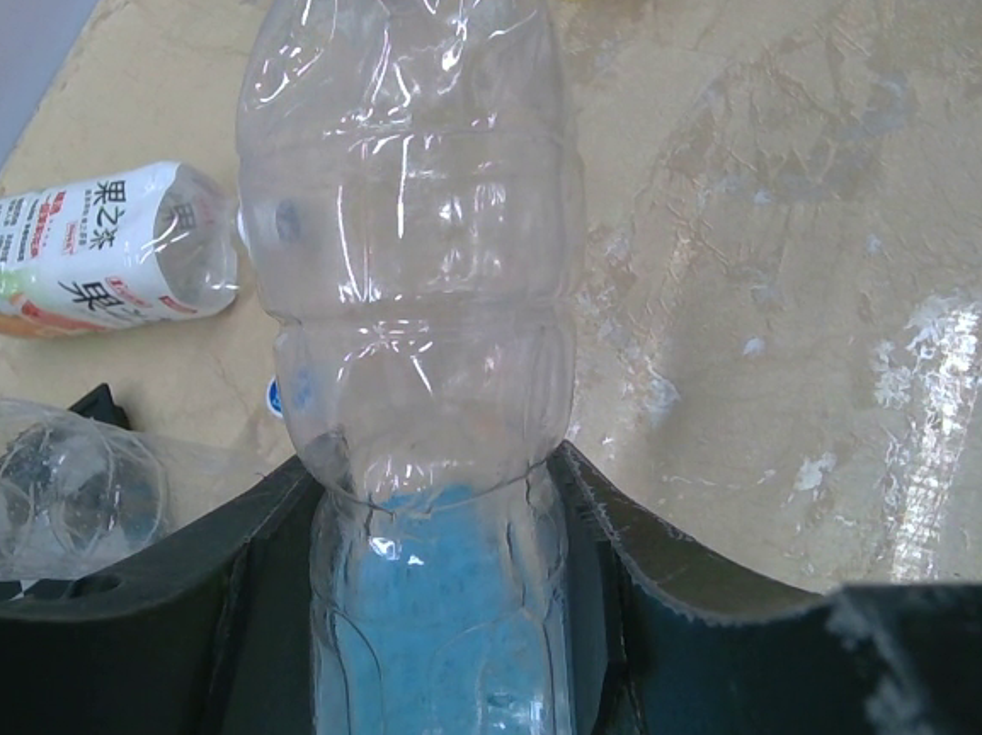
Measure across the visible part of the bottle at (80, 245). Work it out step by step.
Physical size: about 8.4 cm
Opposite edges: (72, 185), (93, 330)
Size in pixels = sqrt((93 - 72)^2 + (330 - 185)^2) = 147 px
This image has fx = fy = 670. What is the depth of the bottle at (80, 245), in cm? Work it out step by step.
Distance from the camera = focal length * physical size / size in pixels = 670 * 8.4 / 147 = 38.3 cm
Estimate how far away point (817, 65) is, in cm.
33.2
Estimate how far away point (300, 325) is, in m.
0.089
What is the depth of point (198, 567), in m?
0.079
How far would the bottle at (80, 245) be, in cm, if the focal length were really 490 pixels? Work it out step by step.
Distance from the camera = focal length * physical size / size in pixels = 490 * 8.4 / 147 = 28.0 cm
